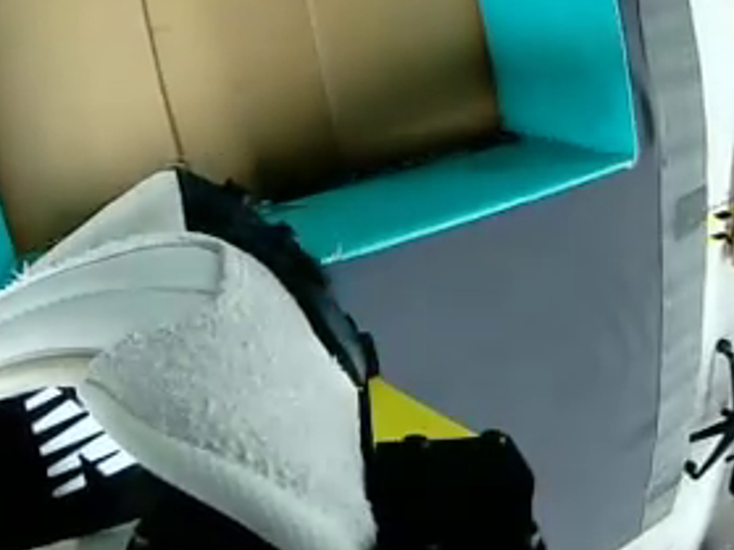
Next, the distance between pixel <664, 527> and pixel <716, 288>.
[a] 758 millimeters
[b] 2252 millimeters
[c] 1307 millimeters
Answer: c
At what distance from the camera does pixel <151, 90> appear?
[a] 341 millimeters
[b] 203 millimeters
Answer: a
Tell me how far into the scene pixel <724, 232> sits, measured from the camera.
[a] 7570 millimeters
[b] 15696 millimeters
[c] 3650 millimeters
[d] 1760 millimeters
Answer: d
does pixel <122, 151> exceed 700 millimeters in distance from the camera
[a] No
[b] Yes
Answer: a
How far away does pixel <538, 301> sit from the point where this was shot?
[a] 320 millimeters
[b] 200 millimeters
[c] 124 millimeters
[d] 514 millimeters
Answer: d
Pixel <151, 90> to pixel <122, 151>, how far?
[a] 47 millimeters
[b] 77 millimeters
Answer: a
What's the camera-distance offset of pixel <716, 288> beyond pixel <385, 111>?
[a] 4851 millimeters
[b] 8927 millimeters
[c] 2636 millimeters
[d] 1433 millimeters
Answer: d
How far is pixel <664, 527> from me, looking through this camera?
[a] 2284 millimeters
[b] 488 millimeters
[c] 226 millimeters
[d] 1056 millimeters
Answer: a
